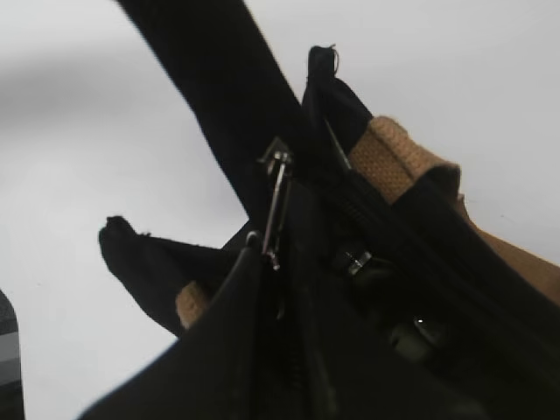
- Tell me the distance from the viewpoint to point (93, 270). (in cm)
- About 32.1cm from the camera.
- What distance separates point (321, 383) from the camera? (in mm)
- Roughly 63mm.
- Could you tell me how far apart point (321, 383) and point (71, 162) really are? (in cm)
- About 34.2cm.
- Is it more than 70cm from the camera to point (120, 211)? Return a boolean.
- false
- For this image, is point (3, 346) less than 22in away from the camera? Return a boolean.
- true
